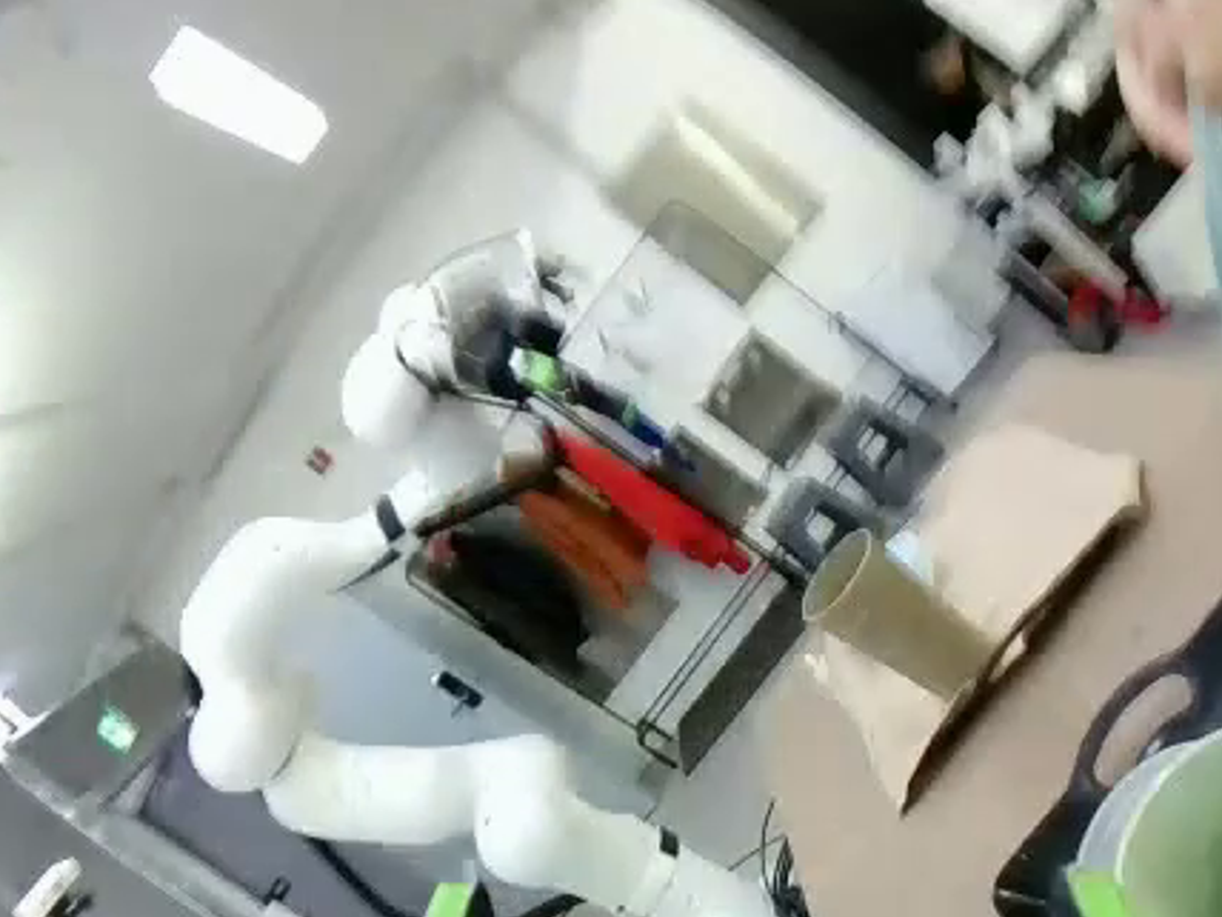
Report the depth value at the cup at (866, 598). (in centimetres) Use a full sentence.
Answer:
From the lens, the cup at (866, 598) is about 79.8 centimetres away.
Tell me the width of the cup at (866, 598) in the real world. (in centimetres) Use a full sentence.
Answer:
Side to side, the width of the cup at (866, 598) is about 7.3 centimetres.
Longest side of the cup at (866, 598) — how long? (in centimetres) Use a full sentence.
Answer:
Taking its longest dimension, the cup at (866, 598) measures about 15.6 centimetres.
